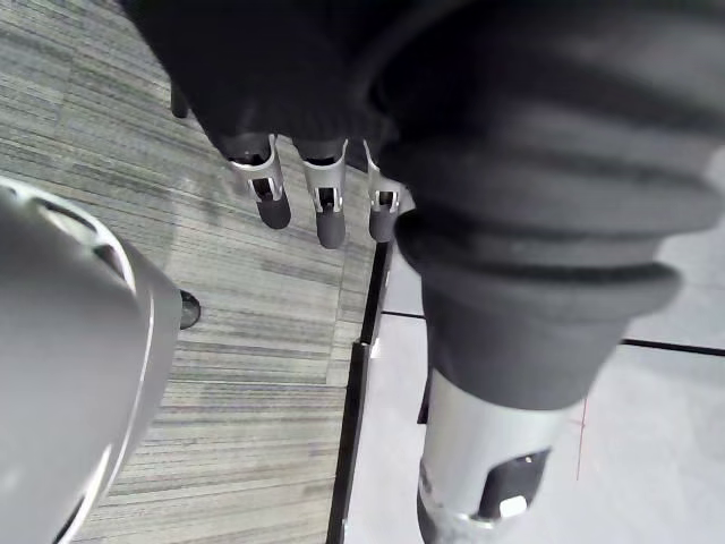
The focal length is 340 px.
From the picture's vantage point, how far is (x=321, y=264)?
664 millimetres

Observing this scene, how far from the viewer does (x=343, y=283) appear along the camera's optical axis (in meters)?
0.694

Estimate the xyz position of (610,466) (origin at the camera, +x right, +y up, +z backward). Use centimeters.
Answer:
(23.7, -18.2, -34.3)

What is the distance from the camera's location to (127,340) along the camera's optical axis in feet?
0.400

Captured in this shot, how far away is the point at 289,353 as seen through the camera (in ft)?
2.091

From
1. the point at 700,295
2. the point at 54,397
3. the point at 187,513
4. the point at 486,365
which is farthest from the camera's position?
the point at 187,513

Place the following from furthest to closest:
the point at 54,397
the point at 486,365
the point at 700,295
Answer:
the point at 700,295 > the point at 54,397 > the point at 486,365

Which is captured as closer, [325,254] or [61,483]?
[61,483]

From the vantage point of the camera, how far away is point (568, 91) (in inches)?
1.77

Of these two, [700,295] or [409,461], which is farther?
[409,461]

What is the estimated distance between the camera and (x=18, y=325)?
9.4 cm

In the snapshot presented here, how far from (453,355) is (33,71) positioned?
0.640 meters

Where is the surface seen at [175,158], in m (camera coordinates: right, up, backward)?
(-0.298, 0.189, -0.517)

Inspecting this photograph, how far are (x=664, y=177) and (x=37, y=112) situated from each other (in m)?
0.636

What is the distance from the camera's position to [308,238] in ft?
2.123

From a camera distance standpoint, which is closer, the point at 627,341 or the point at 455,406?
the point at 455,406

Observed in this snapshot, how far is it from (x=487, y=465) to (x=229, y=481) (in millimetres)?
666

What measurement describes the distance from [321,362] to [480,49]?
0.672 metres

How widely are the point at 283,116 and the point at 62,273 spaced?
0.304 ft

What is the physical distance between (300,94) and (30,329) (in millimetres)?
101

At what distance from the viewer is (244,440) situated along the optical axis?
60.2 centimetres

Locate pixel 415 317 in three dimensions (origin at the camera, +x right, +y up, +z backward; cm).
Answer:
(7.6, -6.1, -61.3)

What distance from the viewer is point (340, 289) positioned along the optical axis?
2.261 ft
